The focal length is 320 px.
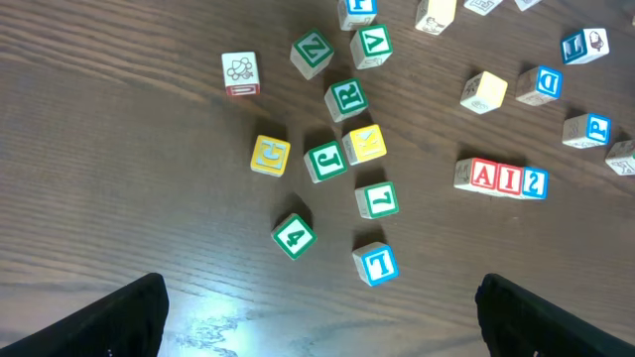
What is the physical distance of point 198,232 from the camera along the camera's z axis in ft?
0.98

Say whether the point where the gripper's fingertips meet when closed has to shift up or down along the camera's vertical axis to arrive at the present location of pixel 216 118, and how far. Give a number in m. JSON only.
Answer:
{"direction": "up", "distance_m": 0.092}

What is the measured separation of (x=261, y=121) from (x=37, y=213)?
0.21 meters

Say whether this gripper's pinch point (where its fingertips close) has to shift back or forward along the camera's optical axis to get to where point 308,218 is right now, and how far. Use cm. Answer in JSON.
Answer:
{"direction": "forward", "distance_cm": 22.3}

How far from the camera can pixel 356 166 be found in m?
0.33

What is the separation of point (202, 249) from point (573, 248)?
1.348 feet

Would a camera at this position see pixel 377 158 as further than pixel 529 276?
No

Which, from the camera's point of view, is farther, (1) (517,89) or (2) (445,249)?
(1) (517,89)

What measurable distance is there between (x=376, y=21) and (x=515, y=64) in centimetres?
17.4

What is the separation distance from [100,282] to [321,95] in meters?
0.27

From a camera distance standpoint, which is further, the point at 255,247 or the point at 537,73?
the point at 537,73

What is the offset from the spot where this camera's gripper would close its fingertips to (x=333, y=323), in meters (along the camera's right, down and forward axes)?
(0.015, 0.108, 0.220)

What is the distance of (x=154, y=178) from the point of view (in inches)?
11.65

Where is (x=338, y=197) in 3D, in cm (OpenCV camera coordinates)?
(1.9, 1.9, 32.6)

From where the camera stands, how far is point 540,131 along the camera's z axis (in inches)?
14.74

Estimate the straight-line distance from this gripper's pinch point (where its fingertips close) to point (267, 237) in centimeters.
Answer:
22.2

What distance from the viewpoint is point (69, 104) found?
288 millimetres

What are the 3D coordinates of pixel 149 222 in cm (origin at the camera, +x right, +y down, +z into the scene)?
(-15.5, 4.0, 29.2)

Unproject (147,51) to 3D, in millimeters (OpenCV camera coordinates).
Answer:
(-164, -121, 303)

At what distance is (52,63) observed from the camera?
0.29 m

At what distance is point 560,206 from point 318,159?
11.62 inches

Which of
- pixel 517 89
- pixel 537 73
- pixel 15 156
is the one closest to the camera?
pixel 15 156

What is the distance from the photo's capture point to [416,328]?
0.33 metres

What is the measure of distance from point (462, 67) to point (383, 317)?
0.28 m

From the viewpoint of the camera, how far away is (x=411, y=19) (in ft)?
1.16

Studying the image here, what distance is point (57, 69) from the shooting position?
0.944ft

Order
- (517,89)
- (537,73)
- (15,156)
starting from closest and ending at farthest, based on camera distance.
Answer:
(15,156) < (537,73) < (517,89)
